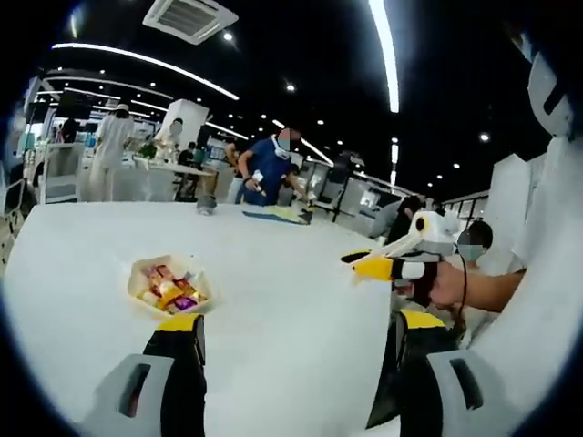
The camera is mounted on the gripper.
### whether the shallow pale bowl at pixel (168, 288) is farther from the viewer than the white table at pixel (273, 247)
no

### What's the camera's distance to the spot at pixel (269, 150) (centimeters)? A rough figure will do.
163 cm

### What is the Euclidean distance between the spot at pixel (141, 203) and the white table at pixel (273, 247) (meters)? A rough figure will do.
0.73 m

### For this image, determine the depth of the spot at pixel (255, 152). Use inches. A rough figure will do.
63 in

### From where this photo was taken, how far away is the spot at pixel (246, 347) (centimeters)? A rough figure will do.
30 cm

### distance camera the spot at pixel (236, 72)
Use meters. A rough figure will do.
2.86 m

